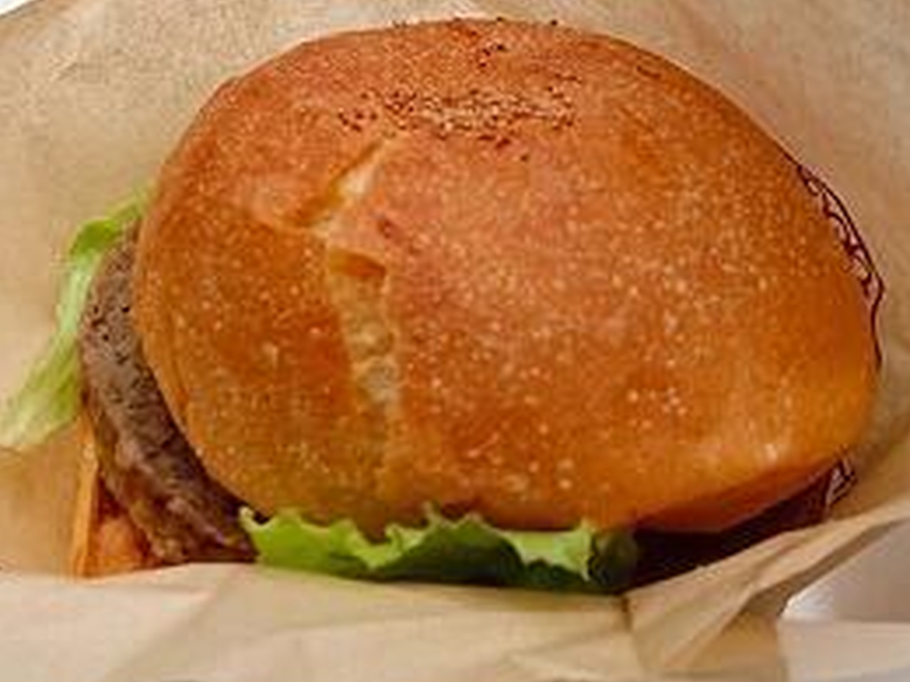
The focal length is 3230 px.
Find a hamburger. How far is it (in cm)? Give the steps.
Location: (460, 323)
Opposite edges: (33, 372), (866, 295)
Size in pixels = sqrt((866 - 33)**2 + (372 - 295)**2) = 837 px
Physical size ~ 13.2 cm
Depth = focal length * physical size / size in pixels = 3230 * 13.2 / 837 = 50.9 cm
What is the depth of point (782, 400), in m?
0.500
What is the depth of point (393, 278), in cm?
50.7
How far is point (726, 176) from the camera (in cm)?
52.2
